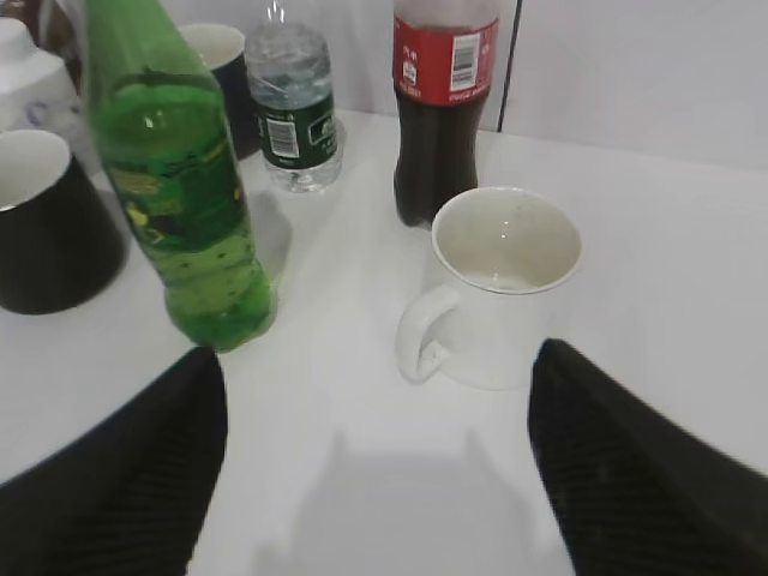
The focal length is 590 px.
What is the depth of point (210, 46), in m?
0.45
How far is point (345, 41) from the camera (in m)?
0.47
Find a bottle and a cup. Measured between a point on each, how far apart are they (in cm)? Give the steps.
Bottle: at (156, 102), depth: about 23.0 cm
Cup: at (505, 245), depth: about 33.3 cm
Difference in the image plane: about 16.5 cm
Depth difference = 33.3 - 23.0 = 10.3 cm
Distance = sqrt(difference in the image plane^2 + depth difference^2) = sqrt(16.5^2 + 10.3^2) = 19.5 cm
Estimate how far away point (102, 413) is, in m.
0.32
